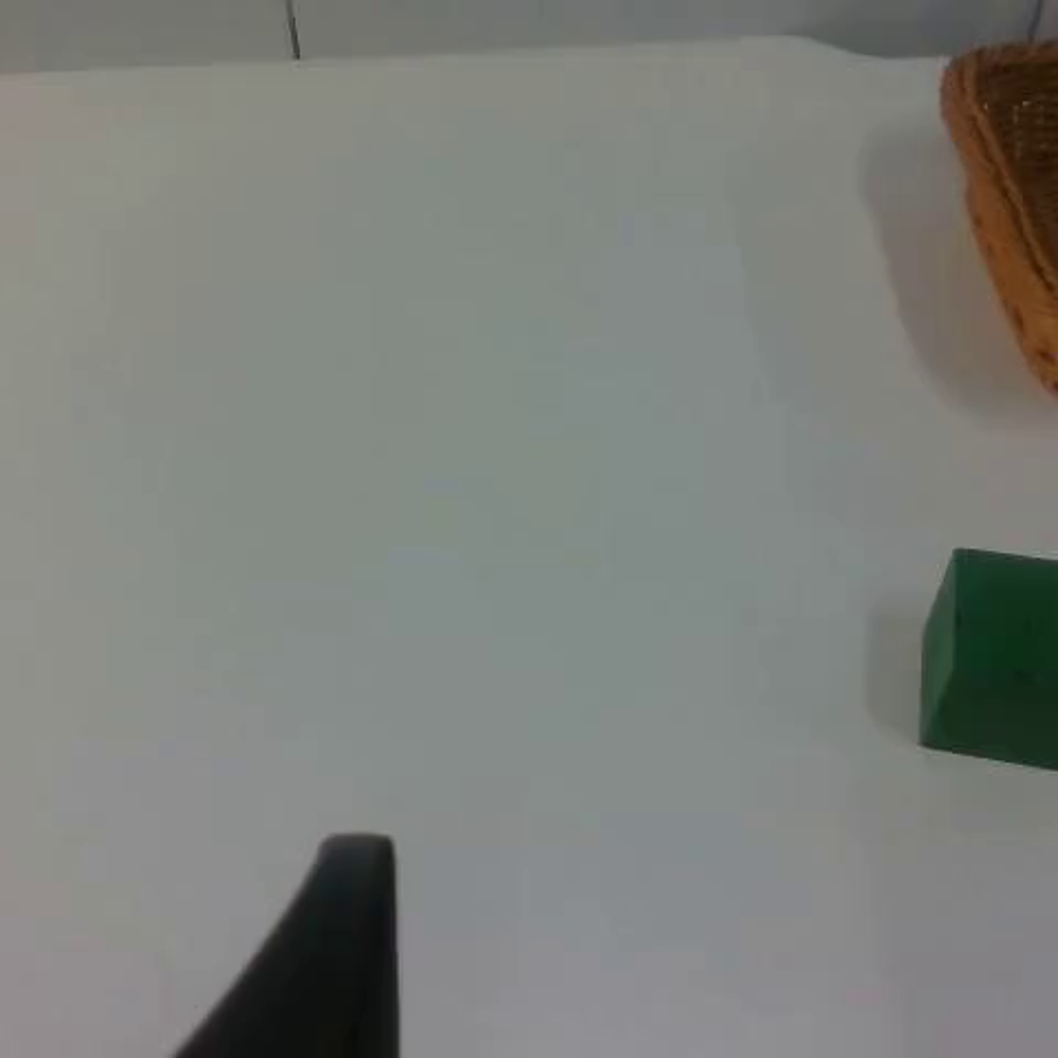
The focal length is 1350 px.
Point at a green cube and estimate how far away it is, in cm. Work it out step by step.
Pixel: (1019, 657)
Endpoints: (1010, 760), (1038, 559)
Span in pixels = √((1038 − 1010)² + (760 − 559)²) = 203 px
Real span ≈ 6.5 cm
Depth = focal length × real span / span in pixels = 1350 × 6.5 / 203 = 43.2 cm
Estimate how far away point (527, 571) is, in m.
0.506
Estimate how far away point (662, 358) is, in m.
0.577
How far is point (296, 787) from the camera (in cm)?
45.1
